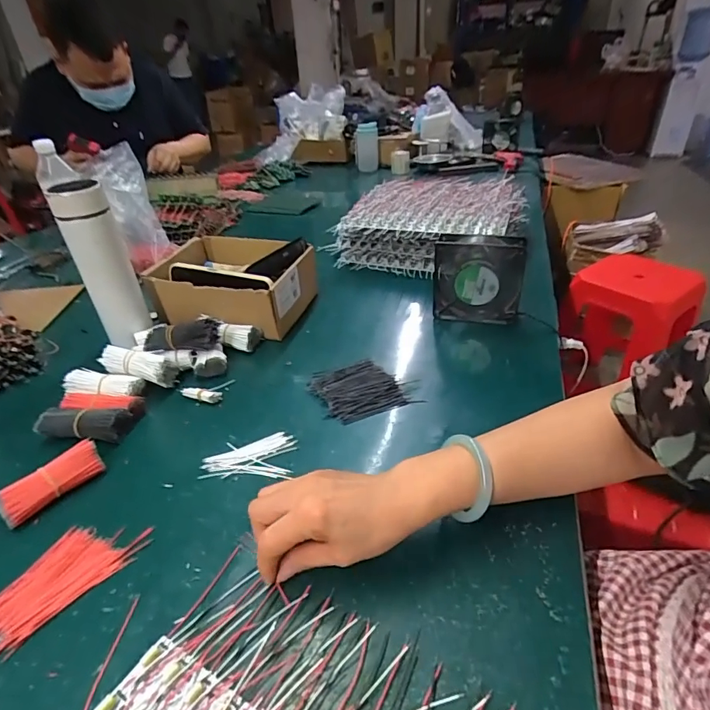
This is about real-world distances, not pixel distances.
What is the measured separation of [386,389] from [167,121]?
1458mm

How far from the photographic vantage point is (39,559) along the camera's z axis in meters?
0.38

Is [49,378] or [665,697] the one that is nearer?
[665,697]

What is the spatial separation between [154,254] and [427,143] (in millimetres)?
1149

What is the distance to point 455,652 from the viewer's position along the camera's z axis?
30.6 cm

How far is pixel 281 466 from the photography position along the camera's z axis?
460 millimetres

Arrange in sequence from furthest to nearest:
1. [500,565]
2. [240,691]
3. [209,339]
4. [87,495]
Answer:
[209,339]
[87,495]
[500,565]
[240,691]

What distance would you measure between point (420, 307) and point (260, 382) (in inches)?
11.46

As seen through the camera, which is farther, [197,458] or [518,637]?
[197,458]

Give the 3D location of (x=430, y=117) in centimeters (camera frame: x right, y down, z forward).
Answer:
(28.4, -89.2, 169.8)

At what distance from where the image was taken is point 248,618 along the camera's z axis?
1.082 ft

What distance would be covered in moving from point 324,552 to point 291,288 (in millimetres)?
411

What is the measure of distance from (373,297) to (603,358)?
1.31 metres

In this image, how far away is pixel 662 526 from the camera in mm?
623

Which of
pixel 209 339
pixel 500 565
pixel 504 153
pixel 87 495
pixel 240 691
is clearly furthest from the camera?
pixel 504 153

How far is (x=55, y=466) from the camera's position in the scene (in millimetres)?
430

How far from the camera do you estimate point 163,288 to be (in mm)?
654

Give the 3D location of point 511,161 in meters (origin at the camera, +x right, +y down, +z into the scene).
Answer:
(0.505, -0.626, 1.458)

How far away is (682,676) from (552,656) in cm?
8.3

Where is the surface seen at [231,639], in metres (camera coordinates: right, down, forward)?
(-0.088, 0.204, 0.319)

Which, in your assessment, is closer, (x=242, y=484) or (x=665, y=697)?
(x=665, y=697)

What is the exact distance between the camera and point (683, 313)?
1252mm

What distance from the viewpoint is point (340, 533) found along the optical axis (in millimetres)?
319
